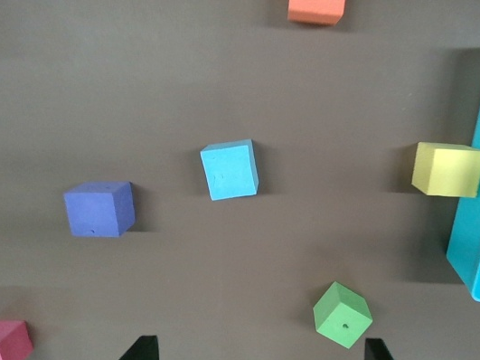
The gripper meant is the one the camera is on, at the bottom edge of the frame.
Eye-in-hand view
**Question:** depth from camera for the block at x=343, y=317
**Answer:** about 506 mm

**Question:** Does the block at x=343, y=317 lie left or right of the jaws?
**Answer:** right

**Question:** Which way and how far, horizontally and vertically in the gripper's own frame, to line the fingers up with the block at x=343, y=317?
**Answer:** right by 94 mm, down by 122 mm

